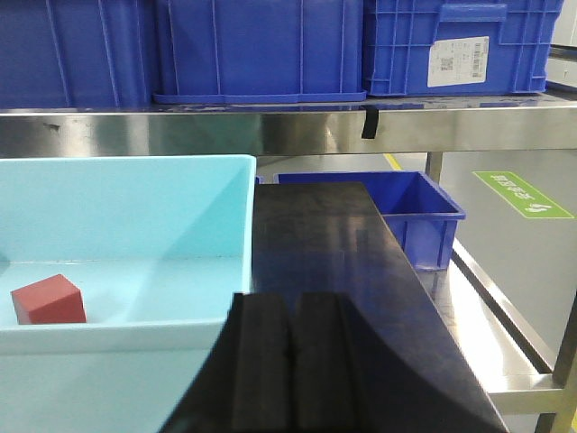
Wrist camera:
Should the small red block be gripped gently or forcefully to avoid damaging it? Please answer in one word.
Gently
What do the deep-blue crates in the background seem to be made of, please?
They seem to be made of plastic.
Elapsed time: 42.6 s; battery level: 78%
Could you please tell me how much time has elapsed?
42.6 s
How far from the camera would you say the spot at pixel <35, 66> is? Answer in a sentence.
The estimated depth of the spot at pixel <35, 66> from the camera is 61.0 centimeters.
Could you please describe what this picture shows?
A dark gripper reaches over a dark tabletop beside a pale cyan tub with a red block in it, with deep-blue crates on a metal rail in the background.
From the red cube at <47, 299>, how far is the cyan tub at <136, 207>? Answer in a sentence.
The distance from the red cube at <47, 299> to the cyan tub at <136, 207> is 11.8 centimeters.
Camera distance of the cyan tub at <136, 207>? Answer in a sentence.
The cyan tub at <136, 207> has a depth from the camera of 40.9 centimeters.
